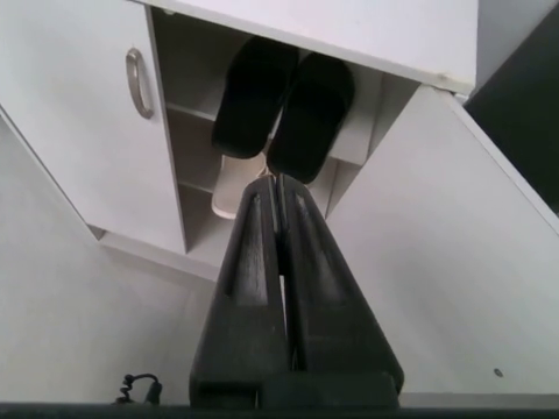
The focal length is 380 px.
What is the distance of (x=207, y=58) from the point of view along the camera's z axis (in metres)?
0.58

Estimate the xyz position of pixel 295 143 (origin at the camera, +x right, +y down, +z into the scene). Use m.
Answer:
(0.019, -0.086, 0.501)

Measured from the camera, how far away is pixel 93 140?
0.57 meters

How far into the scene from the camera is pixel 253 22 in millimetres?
336

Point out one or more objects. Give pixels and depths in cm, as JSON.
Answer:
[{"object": "black slippers", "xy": [280, 111], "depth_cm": 52.7}]

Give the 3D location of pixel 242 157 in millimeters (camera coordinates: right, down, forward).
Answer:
(-51, -70, 511)

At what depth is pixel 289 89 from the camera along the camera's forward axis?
519 mm

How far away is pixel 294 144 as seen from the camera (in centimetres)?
50.1

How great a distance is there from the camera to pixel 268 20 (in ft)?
1.12

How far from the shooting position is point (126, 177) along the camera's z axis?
660 millimetres

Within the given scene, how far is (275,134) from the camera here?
51.2cm
